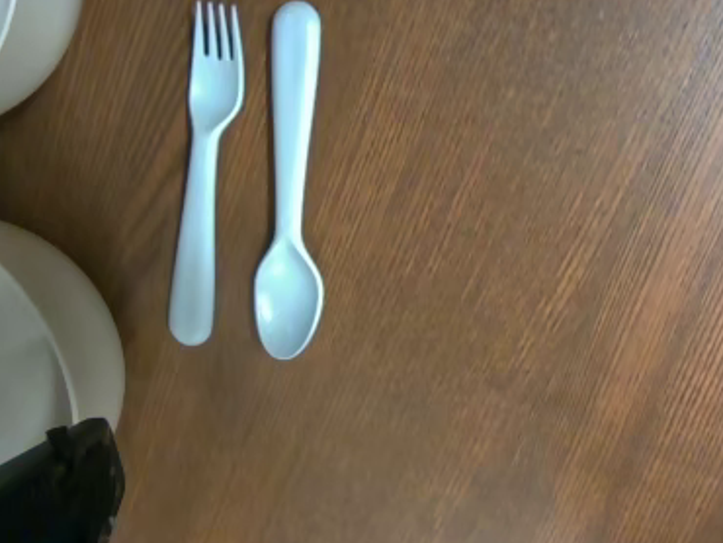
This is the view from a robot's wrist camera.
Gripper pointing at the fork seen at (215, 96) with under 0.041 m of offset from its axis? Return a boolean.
false
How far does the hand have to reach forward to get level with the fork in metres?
0.215
